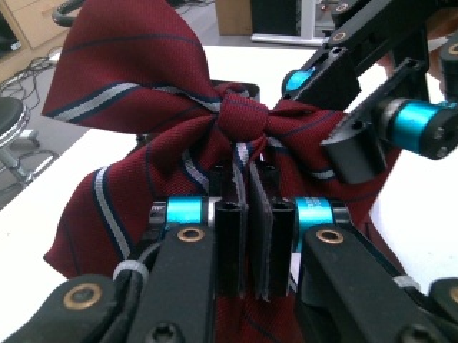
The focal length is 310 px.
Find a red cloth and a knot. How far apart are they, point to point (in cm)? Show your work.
Red cloth: at (132, 87), depth ~ 9.2 cm
Knot: at (242, 117), depth ~ 8.7 cm
Difference across the image ~ 3.4 cm
Depth difference = 9.2 - 8.7 = 0.5 cm
Straight-line distance = sqrt(difference across the image**2 + depth difference**2) = sqrt(3.4**2 + 0.5**2) = 3.4 cm
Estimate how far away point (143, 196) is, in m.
0.09
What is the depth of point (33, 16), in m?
2.36
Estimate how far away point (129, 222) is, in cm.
9.4
